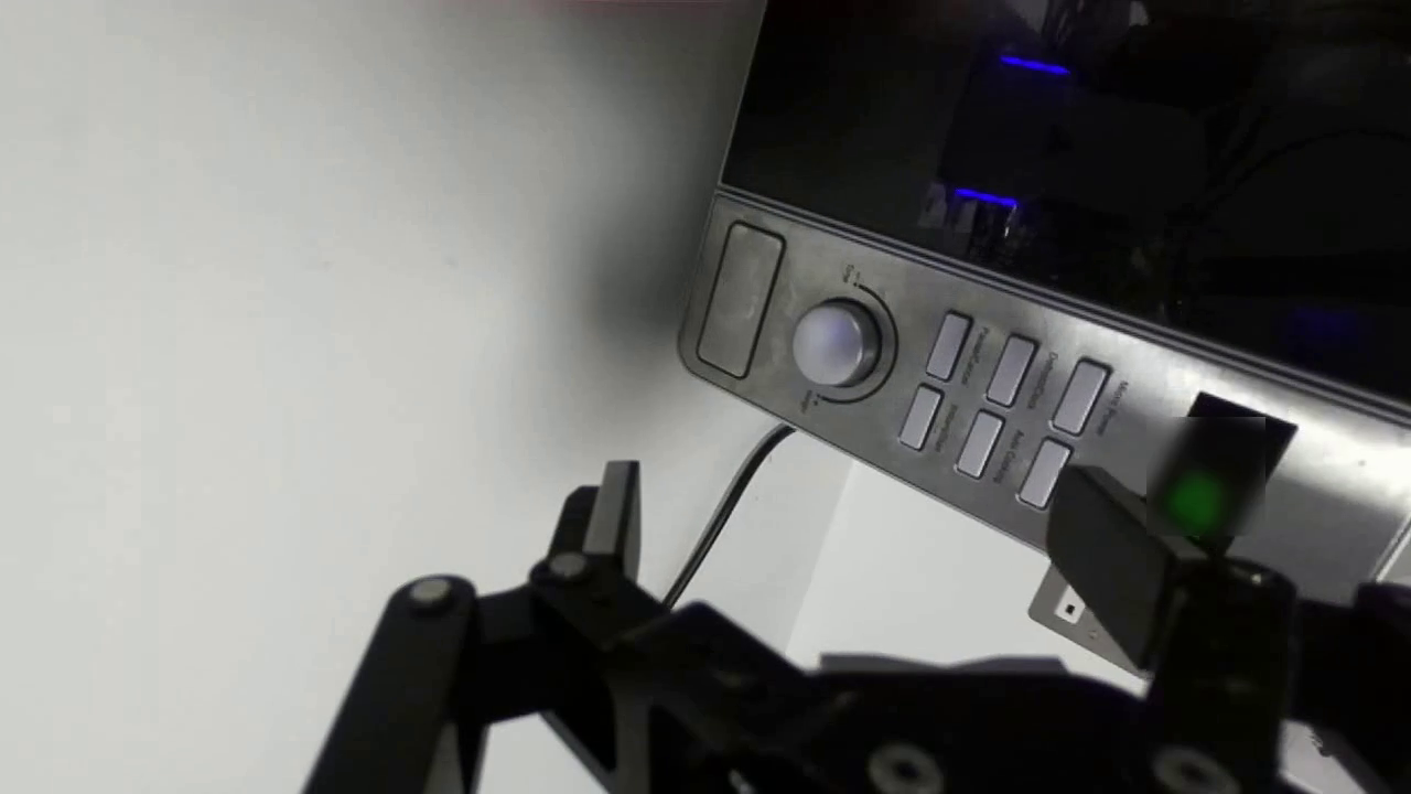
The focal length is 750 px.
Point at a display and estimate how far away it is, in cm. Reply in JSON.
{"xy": [1229, 452], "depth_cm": 21.2}
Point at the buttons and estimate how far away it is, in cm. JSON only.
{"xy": [1010, 371], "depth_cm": 24.3}
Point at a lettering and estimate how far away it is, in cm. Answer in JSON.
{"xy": [1112, 406], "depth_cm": 22.8}
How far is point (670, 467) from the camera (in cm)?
38.9
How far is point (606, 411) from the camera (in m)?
0.329
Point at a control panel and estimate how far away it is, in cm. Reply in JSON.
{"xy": [992, 314], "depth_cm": 24.5}
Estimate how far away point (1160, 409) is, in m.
0.221
